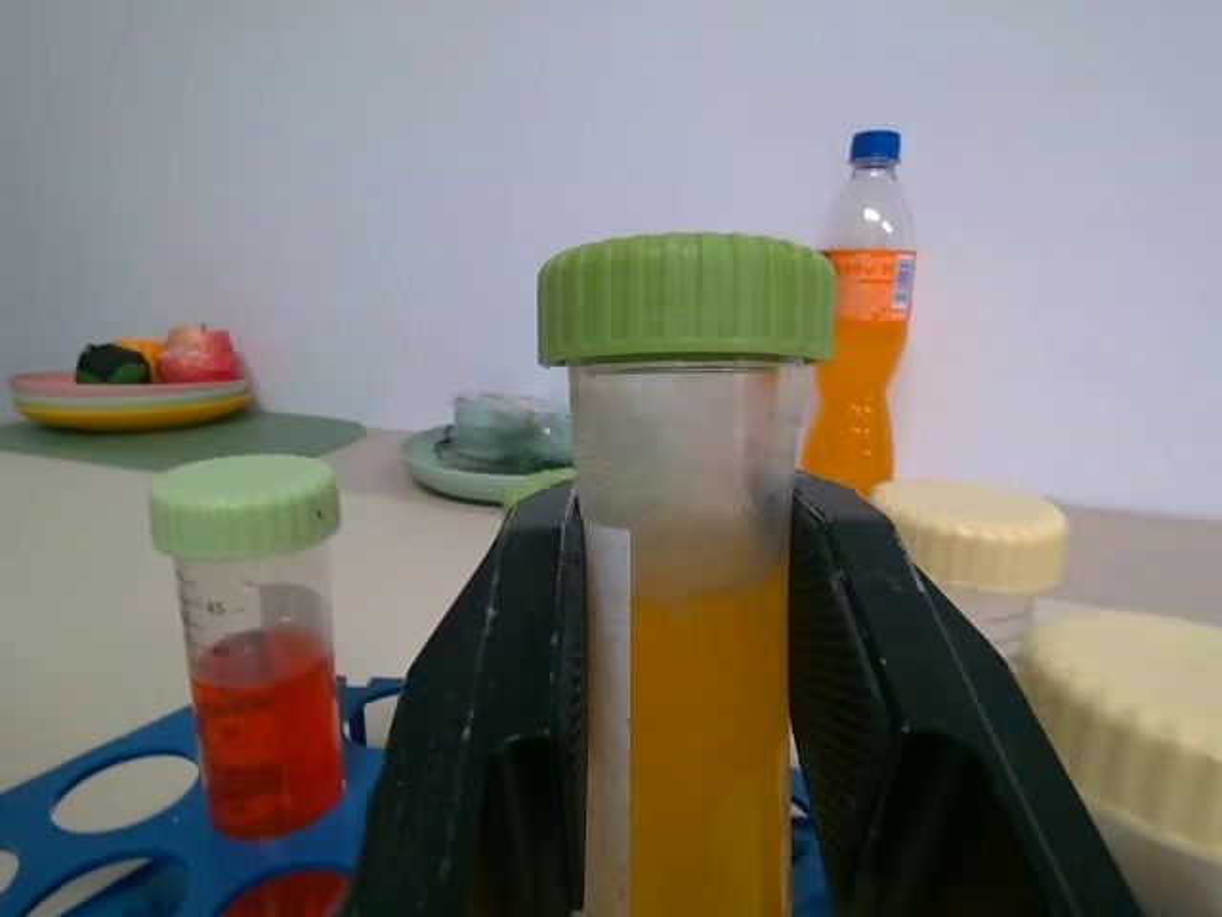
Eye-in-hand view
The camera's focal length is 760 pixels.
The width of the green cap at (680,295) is 0.4in.
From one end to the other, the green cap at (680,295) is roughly 1.2in.
